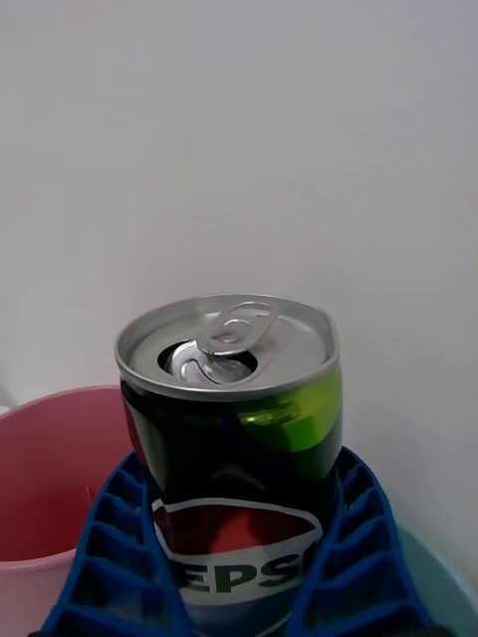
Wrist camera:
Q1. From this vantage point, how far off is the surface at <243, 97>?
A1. In this image, the depth of the surface at <243, 97> is roughly 20.4 cm.

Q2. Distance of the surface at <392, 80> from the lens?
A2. The photo places the surface at <392, 80> at a depth of 15.7 cm.

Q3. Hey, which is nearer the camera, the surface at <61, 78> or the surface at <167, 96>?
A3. Of the surface at <61, 78> and the surface at <167, 96>, the shallower in depth is the surface at <167, 96>.

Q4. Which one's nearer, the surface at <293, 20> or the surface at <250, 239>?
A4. Comparing how far the surface at <293, 20> and the surface at <250, 239> are from the camera, the nearer is the surface at <293, 20>.

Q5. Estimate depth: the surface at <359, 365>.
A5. The distance between the lens and the surface at <359, 365> is 20.5 cm.

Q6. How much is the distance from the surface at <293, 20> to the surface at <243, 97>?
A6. Measured in 3D, the distance from the surface at <293, 20> to the surface at <243, 97> is 4.1 cm.

